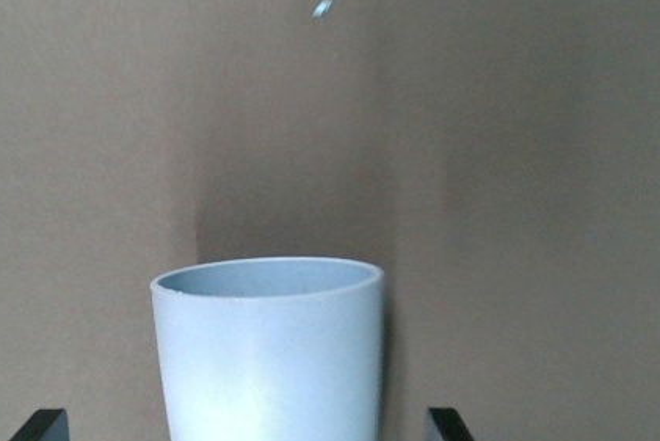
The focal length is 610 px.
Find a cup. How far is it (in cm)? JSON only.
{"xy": [268, 342], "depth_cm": 17.0}
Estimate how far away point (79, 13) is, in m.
0.252
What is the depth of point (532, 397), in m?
0.253
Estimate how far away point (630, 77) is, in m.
0.259
